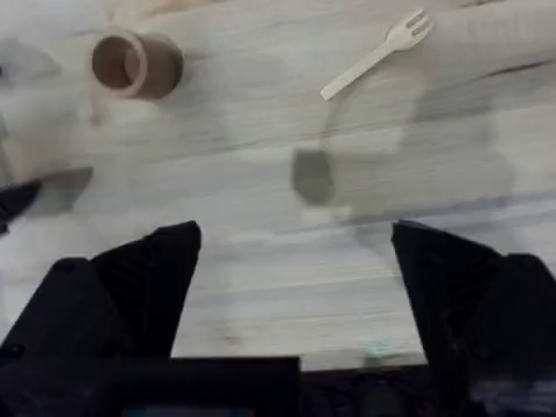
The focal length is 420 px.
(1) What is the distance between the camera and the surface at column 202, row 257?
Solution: I'd estimate 45.2cm.
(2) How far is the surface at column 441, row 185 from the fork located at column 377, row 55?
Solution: Looks like 13.3cm.
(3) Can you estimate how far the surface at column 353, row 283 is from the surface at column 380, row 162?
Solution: That's roughly 12.4cm.
